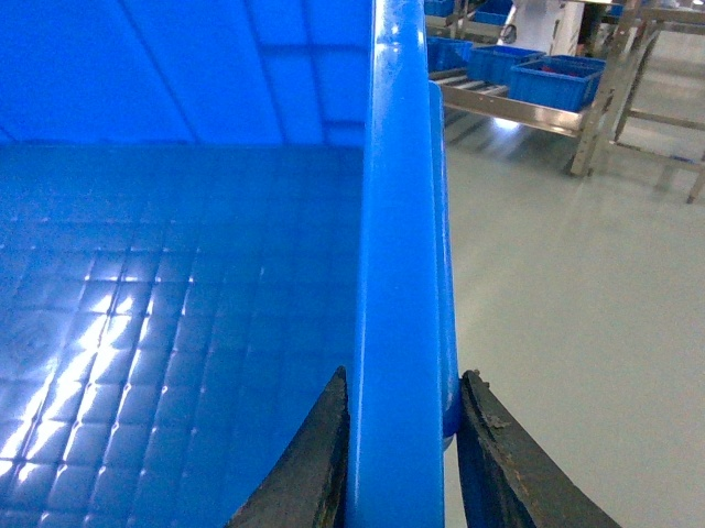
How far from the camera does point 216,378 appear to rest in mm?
237

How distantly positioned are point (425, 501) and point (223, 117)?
0.879 ft

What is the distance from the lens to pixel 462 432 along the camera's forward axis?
8.0 centimetres

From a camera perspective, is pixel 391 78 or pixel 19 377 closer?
pixel 391 78

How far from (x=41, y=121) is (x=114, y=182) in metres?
0.060

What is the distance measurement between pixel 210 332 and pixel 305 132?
5.49 inches

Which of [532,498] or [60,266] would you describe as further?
[60,266]

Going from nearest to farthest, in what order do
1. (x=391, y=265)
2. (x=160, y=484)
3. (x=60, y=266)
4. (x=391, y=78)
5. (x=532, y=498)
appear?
(x=532, y=498)
(x=391, y=265)
(x=391, y=78)
(x=160, y=484)
(x=60, y=266)

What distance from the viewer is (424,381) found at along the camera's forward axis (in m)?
0.079

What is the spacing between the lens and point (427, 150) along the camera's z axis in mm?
100

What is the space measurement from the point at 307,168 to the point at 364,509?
0.252 meters

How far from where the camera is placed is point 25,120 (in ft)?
0.959

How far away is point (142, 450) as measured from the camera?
22.2cm

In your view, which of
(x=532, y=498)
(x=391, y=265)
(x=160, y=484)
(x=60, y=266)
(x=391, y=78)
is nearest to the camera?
(x=532, y=498)

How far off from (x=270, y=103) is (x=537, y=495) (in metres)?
0.256

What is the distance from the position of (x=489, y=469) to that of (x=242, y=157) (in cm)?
27.3

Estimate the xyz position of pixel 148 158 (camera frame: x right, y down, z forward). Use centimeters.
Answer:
(-14.6, -8.0, 30.5)

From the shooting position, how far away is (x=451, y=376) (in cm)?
8.5

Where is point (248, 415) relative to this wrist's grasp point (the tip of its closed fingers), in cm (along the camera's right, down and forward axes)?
(-6.6, 5.0, 12.6)

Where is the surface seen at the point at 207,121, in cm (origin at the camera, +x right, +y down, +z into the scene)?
(-9.8, -9.8, 28.5)

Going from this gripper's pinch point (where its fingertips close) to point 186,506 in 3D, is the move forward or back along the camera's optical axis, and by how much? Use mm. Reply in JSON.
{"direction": "forward", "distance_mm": 108}

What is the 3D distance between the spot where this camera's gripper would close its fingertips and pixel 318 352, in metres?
0.145

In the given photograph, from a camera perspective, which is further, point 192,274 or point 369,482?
point 192,274

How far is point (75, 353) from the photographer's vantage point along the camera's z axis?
0.249m

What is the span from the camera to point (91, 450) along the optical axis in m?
0.224

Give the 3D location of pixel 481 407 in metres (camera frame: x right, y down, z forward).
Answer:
(0.022, 0.024, 0.081)

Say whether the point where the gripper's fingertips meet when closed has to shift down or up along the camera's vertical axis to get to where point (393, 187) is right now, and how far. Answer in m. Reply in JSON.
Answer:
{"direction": "up", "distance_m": 0.041}
